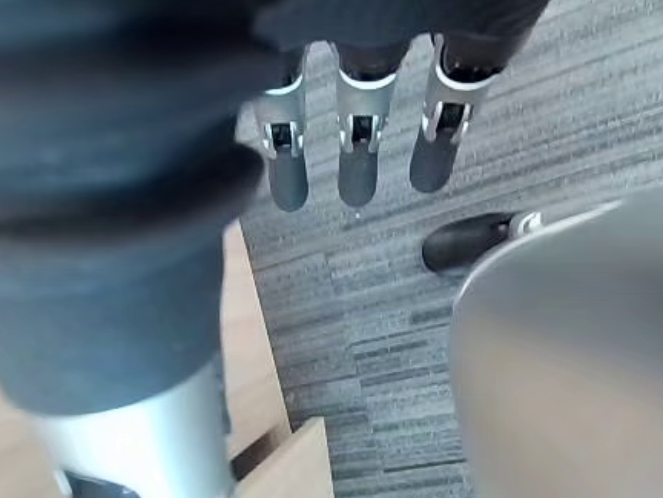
quick q: the surface at (x=617, y=306) farther from cam than the surface at (x=654, y=53)? (Y/N) N
Tell me the distance from the camera to the surface at (x=310, y=452). Give it in cm. Leave out the unit. 58.1
Work out whether the surface at (x=418, y=214) or the surface at (x=220, y=100) is the more distant one. surface at (x=418, y=214)
